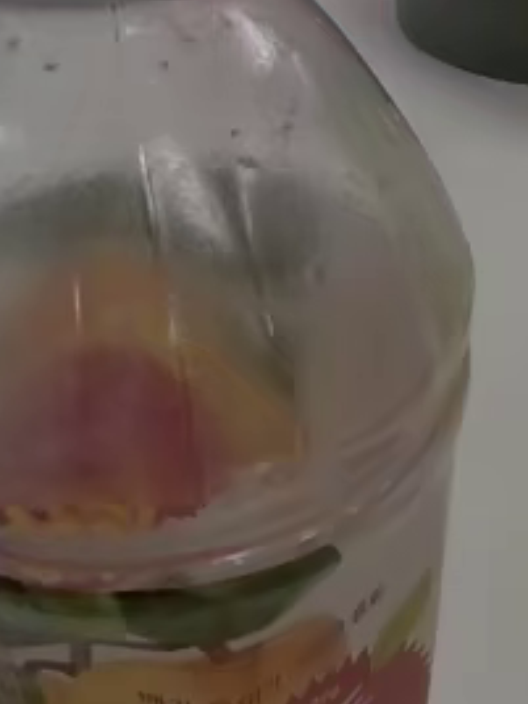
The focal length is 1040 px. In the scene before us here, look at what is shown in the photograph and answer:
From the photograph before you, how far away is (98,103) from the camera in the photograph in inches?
2.98

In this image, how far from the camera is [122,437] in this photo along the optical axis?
8.1 centimetres

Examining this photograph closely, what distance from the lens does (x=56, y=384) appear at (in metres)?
0.08

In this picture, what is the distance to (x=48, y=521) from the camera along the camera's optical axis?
83 millimetres

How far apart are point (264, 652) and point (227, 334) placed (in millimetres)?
34

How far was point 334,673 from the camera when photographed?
0.350 feet

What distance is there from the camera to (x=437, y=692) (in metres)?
0.23

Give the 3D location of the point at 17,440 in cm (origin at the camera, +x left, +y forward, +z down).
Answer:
(1.9, 8.1, 0.7)

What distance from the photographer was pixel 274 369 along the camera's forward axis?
0.08 metres

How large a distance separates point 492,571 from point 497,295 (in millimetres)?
113

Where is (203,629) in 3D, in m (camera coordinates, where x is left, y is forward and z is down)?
(0.005, 0.092, 0.025)

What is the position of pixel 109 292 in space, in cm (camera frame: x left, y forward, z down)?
(1.2, 7.8, -0.4)

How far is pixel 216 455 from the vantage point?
0.08 metres

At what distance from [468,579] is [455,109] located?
246mm

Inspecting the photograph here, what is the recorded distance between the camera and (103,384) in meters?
0.08

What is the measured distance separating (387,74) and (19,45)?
411mm
